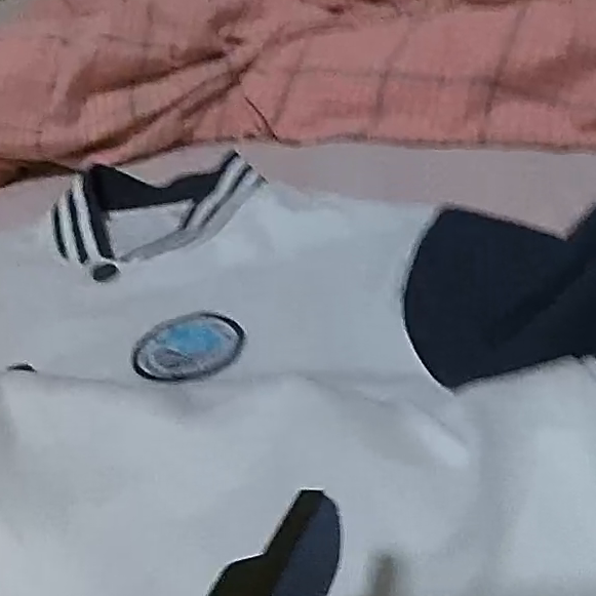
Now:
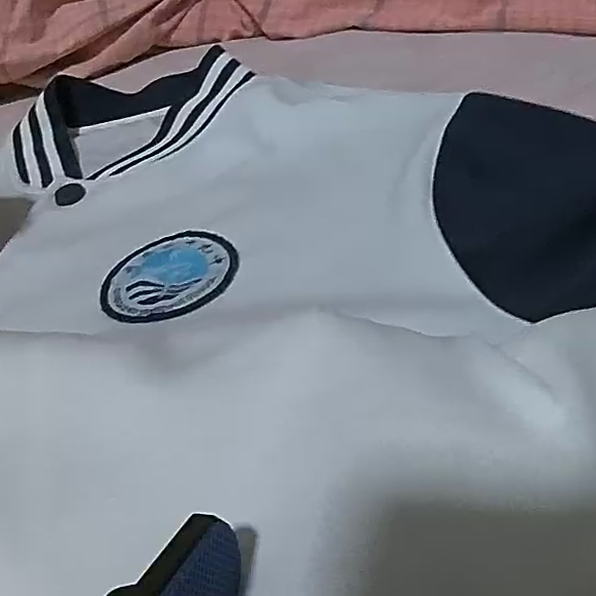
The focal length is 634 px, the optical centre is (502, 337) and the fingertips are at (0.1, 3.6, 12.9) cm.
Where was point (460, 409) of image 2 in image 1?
[395, 453]
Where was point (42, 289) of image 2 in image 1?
[83, 347]
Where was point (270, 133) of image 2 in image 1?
[275, 235]
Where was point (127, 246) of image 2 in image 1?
[154, 320]
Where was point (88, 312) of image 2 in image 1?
[123, 369]
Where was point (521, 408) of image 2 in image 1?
[441, 453]
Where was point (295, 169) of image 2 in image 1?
[293, 266]
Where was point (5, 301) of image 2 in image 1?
[52, 354]
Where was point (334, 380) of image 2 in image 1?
[307, 429]
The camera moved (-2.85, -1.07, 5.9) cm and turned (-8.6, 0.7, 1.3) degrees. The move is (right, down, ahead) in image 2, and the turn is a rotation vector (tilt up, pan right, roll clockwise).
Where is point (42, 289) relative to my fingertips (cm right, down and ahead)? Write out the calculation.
In image 1: (83, 347)
Lens distortion: too large to triangulate
Depth ~ 21.5 cm
Right of the camera ~ -19.4 cm
Down from the camera ~ -2.0 cm
Offset = (right, down, depth) - fingertips = (-19.4, -2.0, 21.5) - (0.1, 3.6, 12.9) = (-19.5, -5.6, 8.6) cm
Would the fingertips close on that exact spot? no
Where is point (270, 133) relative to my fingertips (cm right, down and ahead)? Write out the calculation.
In image 1: (275, 235)
Lens distortion: too large to triangulate
Depth ~ 31.5 cm
Right of the camera ~ -12.6 cm
Down from the camera ~ -11.0 cm
Offset = (right, down, depth) - fingertips = (-12.6, -11.0, 31.5) - (0.1, 3.6, 12.9) = (-12.7, -14.6, 18.6) cm
Would the fingertips close on that exact spot? no
